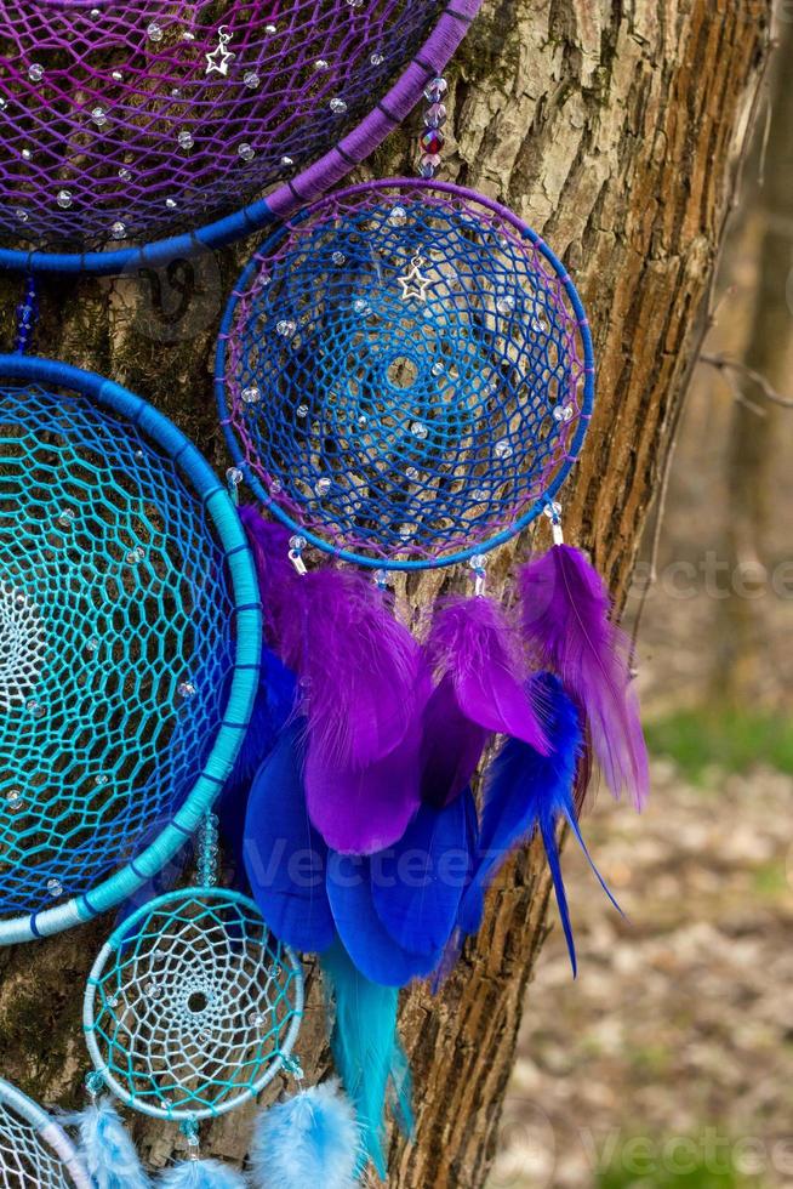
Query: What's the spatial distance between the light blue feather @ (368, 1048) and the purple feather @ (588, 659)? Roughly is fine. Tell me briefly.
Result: Roughly 19cm in a straight line.
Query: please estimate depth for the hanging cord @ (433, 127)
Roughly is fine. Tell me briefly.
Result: Its depth is about 72cm.
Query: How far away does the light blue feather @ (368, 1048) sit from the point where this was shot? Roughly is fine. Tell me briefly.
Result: That's 75cm.
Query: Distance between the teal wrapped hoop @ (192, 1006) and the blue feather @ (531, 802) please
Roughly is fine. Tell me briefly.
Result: Around 16cm, point to point.
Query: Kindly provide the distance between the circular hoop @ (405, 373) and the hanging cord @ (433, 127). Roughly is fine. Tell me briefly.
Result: Just about 10cm.
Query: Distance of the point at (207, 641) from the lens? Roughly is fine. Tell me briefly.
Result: 72cm from the camera.
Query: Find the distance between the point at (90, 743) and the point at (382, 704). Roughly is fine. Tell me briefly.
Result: Somewhere around 12cm.
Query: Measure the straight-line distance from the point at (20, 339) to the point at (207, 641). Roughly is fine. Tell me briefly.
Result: My estimate is 14cm.
